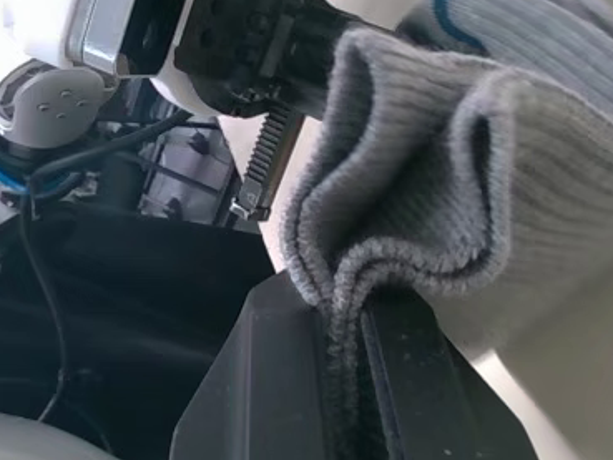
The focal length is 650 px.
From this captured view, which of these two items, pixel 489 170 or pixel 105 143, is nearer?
pixel 489 170

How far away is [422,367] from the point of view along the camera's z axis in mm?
67

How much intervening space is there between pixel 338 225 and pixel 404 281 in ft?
0.04

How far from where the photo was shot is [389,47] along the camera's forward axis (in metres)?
0.07

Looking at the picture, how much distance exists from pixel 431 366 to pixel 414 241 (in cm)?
1.7

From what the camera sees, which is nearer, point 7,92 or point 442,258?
point 442,258

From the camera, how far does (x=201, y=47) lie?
0.598 ft

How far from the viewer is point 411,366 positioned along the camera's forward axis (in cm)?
6.7

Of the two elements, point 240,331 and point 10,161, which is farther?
point 10,161

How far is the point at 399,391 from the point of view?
0.211 feet

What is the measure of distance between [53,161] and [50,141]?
1.6cm

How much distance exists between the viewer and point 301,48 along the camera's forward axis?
0.19 m

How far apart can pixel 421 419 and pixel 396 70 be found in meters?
0.04

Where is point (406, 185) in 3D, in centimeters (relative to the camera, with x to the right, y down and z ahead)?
(1.2, -0.5, 7.9)

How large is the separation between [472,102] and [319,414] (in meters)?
0.04

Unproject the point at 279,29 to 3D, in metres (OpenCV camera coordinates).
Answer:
(-0.008, -0.058, 0.187)

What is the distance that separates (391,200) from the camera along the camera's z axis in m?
0.08

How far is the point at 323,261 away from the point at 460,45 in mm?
108

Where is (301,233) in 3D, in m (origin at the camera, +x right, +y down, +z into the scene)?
(-0.001, 0.000, 0.077)

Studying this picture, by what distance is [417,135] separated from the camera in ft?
0.25

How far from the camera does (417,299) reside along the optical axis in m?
0.07
